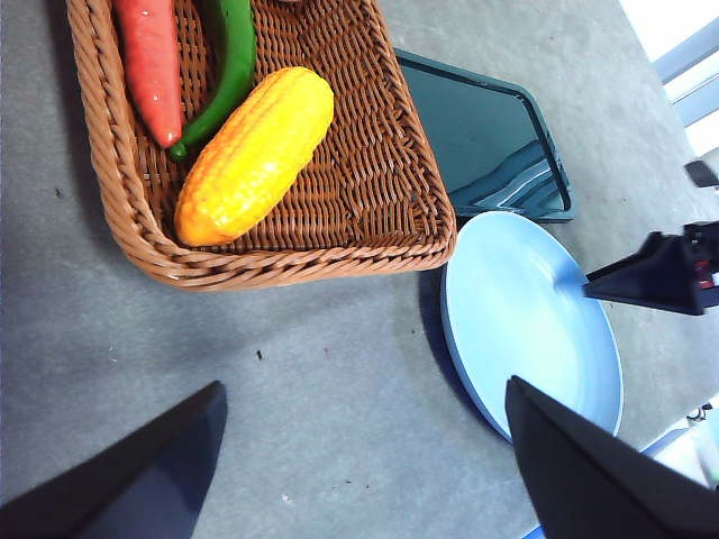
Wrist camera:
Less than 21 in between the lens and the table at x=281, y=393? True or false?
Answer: True.
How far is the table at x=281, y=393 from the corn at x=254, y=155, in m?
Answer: 0.126 m.
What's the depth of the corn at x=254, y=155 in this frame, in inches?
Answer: 10.0 in.
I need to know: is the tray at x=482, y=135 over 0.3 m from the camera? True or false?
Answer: True.
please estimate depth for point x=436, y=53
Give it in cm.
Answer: 51.5 cm.
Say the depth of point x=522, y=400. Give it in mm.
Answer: 107 mm.
